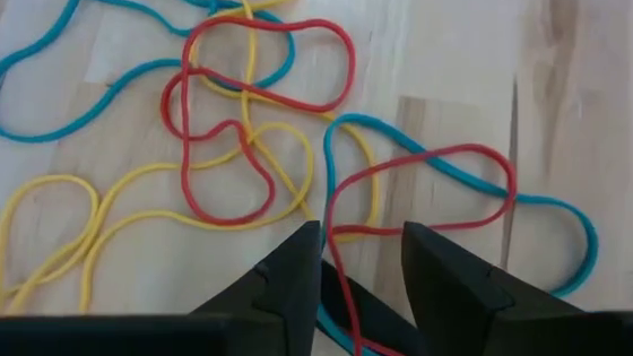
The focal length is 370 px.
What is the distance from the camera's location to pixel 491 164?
0.443ft

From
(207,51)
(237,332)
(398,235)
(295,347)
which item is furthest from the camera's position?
(207,51)

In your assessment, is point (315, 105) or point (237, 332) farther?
point (315, 105)

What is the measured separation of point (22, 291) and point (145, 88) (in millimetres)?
88

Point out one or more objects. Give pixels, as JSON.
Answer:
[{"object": "blue strand", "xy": [340, 335]}]

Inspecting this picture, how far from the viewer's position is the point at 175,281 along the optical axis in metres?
0.137

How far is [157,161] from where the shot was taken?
0.147 meters

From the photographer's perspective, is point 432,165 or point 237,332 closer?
point 237,332

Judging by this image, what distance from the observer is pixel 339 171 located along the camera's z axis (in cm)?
13.9

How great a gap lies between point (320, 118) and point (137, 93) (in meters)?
0.076

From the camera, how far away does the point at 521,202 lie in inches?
5.16

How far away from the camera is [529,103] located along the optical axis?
138 millimetres

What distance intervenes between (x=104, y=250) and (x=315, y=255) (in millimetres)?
99

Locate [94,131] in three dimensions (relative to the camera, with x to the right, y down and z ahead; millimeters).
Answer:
(-89, -19, 152)

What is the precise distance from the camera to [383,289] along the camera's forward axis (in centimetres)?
12.9

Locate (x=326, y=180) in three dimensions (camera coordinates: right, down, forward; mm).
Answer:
(4, 1, 139)

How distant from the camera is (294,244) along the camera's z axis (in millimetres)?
87

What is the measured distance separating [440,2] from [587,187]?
3.63 inches
